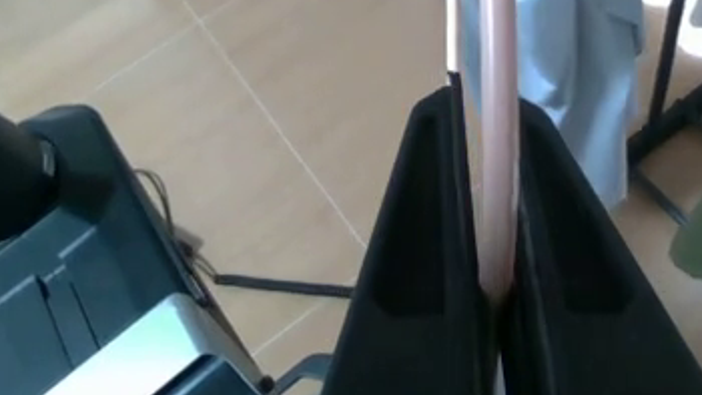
How much further from the camera does the point at (269, 49) appear to be than the point at (672, 83)?
a: 37 inches
b: 19 inches
Answer: b
How far away does the point at (69, 191) sit from the point where this was shot?
a: 20 inches
b: 7 inches
c: 10 inches
d: 14 inches
Answer: a
Next, the distance between the point at (263, 163) and the point at (269, 49).
a: 12 inches
b: 18 inches
Answer: a
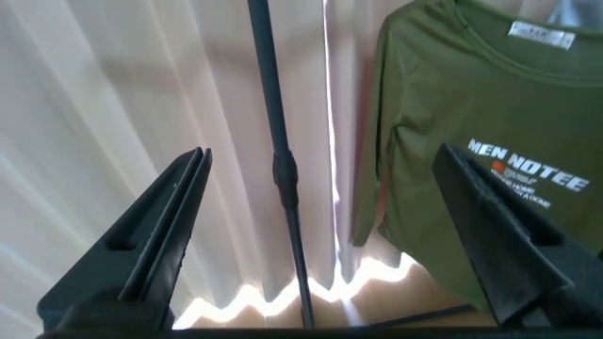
How far away does the point at (389, 169) sit from the point where this was shot?
a: 20 inches
b: 9 inches
Answer: a
Next, the distance between the point at (389, 169) and the point at (83, 247).
a: 59 inches
b: 27 inches
Answer: b
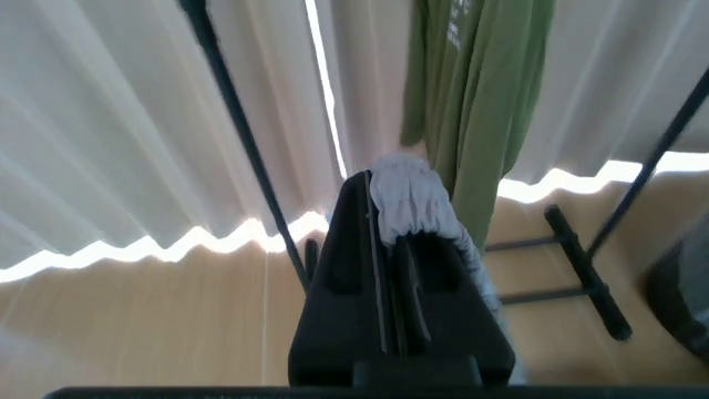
How far away does the point at (520, 324) sit from the point where this was shot?
a: 34 inches
b: 20 inches
Answer: a
Next, the distance between the point at (669, 300) and the point at (542, 249).
a: 11 inches
b: 16 inches
Answer: a
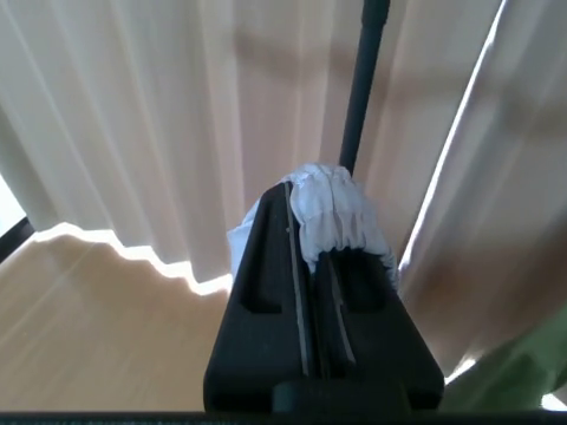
How far away does the point at (170, 306) sit from the point where this was shot?
a: 30 inches
b: 51 inches
c: 87 inches
d: 18 inches
Answer: b
Next, the distance between the point at (121, 203) and the point at (170, 306).
a: 15 inches
b: 9 inches
Answer: a
